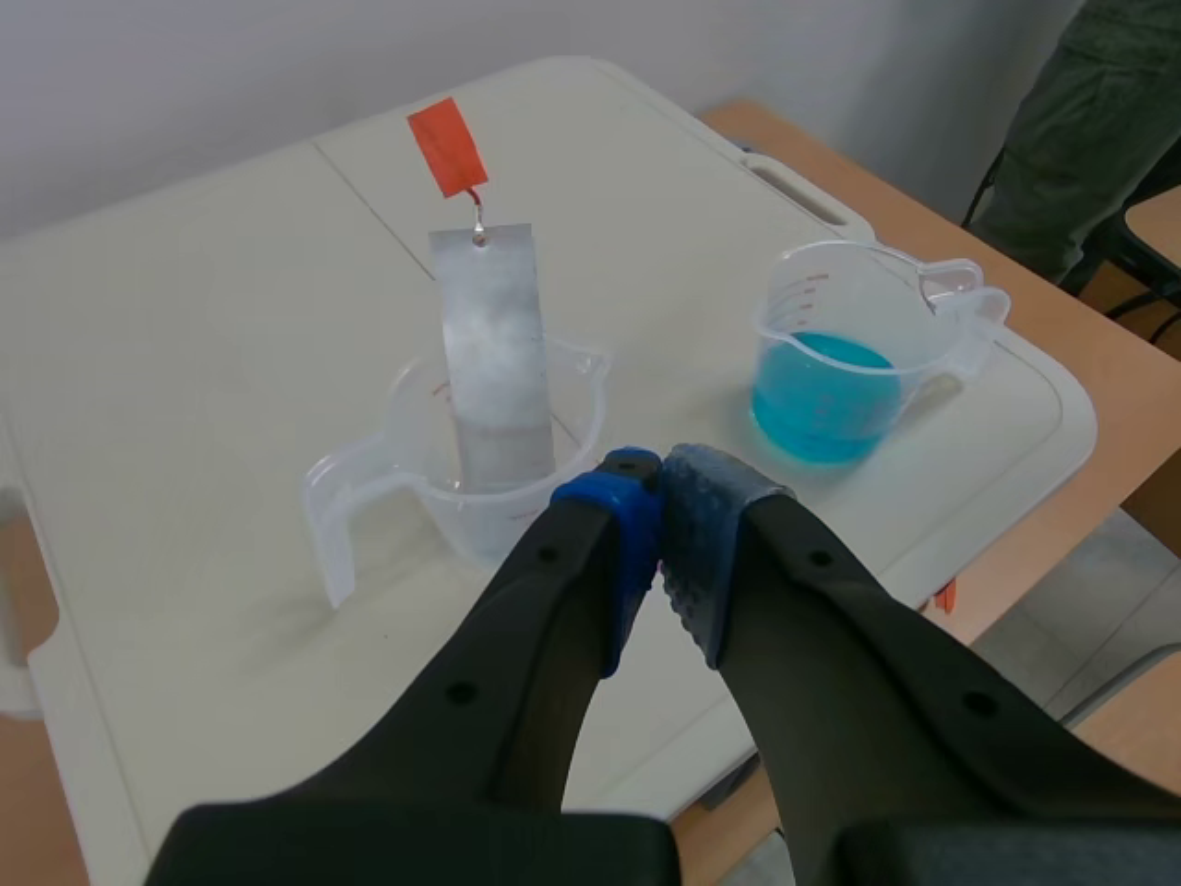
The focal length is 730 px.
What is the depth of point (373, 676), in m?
0.322
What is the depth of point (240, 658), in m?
0.326
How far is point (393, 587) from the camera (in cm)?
34.9
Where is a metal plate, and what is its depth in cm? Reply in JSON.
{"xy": [495, 375], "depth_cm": 32.7}
